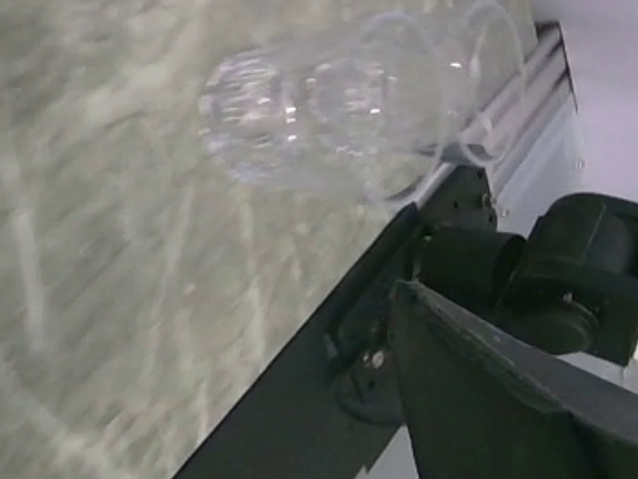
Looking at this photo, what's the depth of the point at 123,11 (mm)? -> 299 mm
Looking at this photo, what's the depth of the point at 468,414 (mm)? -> 108 mm
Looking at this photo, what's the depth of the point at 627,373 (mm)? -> 412 mm
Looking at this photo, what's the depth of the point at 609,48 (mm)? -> 643 mm
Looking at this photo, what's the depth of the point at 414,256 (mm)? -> 486 mm
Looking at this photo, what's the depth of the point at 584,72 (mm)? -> 669 mm
